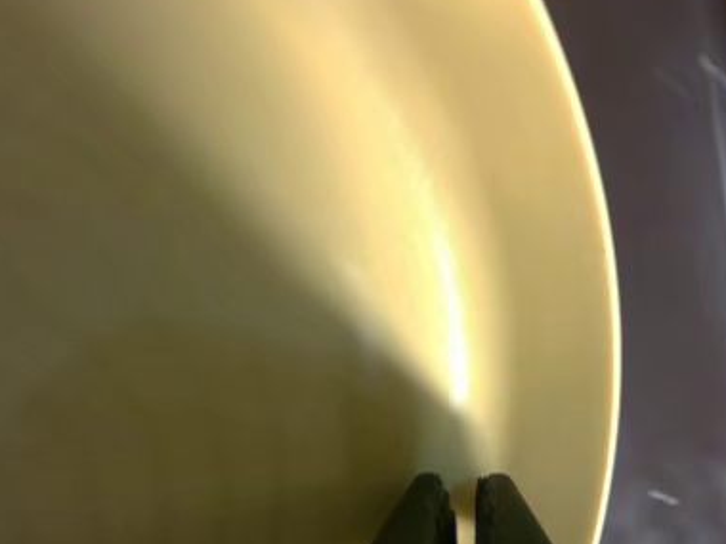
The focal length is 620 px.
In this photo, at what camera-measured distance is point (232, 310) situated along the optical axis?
0.268ft

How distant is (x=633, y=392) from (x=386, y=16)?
85 millimetres

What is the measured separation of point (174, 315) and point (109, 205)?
0.58 inches

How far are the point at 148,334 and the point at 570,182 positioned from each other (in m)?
0.059

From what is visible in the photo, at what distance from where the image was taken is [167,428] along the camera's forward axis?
0.081 metres

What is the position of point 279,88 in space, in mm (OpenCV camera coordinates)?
(-10, -22, 78)

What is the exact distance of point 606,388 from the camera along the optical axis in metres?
0.091

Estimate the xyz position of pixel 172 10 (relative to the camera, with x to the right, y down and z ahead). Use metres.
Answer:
(-0.020, -0.028, 0.071)

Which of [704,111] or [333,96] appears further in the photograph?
[704,111]

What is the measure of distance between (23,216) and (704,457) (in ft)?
0.463

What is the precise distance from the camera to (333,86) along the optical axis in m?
0.080

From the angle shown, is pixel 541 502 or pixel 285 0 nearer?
pixel 285 0

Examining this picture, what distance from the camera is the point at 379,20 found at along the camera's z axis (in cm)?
7.9

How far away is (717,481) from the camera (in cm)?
14.1

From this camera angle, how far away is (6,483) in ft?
0.243

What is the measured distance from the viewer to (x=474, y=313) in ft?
0.302

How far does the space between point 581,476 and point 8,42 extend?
9.2cm

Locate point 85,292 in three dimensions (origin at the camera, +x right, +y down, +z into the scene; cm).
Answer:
(-3.1, 0.2, 7.5)

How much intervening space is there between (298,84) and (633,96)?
0.057 metres

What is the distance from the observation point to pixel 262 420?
0.085 m

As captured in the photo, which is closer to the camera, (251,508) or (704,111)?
(251,508)
